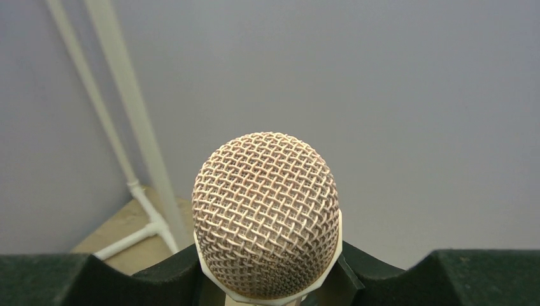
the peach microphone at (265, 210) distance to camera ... 0.077 metres
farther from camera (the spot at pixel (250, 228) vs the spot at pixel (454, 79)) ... the spot at pixel (454, 79)
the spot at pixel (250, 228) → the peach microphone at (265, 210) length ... 0.006 metres
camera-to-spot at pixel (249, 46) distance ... 0.490 metres
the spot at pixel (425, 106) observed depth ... 0.419 metres
